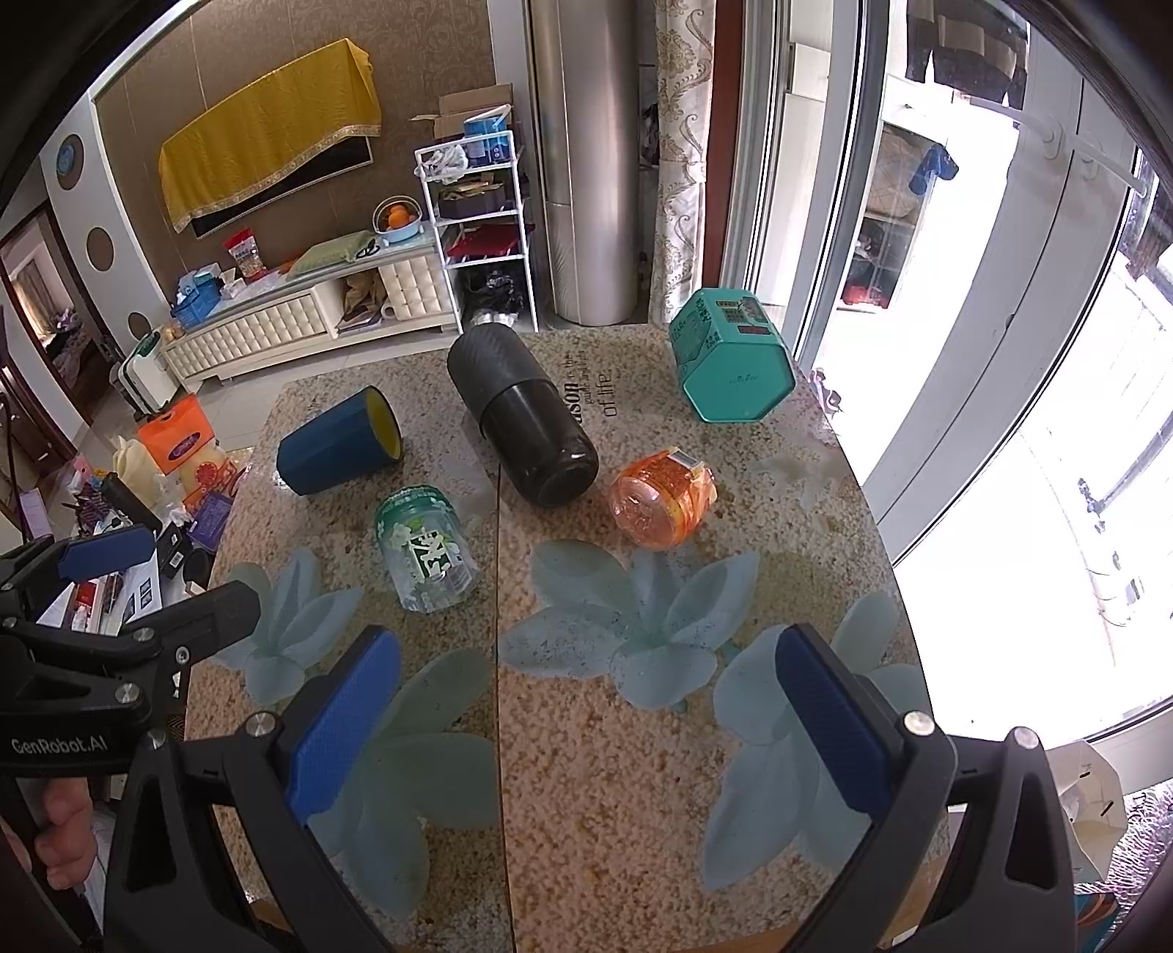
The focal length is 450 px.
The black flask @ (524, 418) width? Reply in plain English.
Approximately 7.1 centimetres.
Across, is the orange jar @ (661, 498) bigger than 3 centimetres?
yes
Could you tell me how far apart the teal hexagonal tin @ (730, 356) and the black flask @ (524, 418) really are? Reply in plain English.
Roughly 17.5 centimetres in a straight line.
